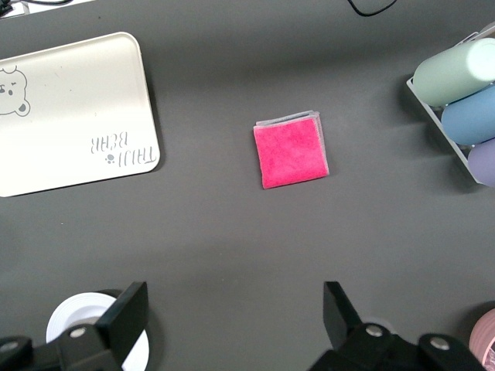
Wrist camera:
Prompt: I need the width of the folded pink cloth. Give it in centimetres. Roughly is fine.
Response: About 12 centimetres

Prompt: What distance is the folded pink cloth from the camera at, in centimetres? Roughly is fine.
Response: About 54 centimetres

Prompt: How far back from the lens is the cream bear tray, in centimetres? Roughly is fine.
Response: About 59 centimetres

